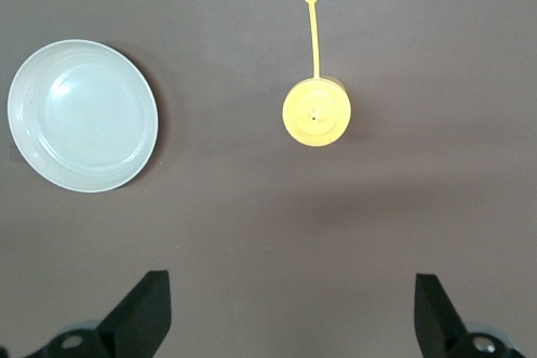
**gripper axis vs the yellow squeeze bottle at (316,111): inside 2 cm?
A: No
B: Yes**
A

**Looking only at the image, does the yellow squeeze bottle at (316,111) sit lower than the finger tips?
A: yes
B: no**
B

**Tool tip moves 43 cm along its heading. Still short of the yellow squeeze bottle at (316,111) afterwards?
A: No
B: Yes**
A

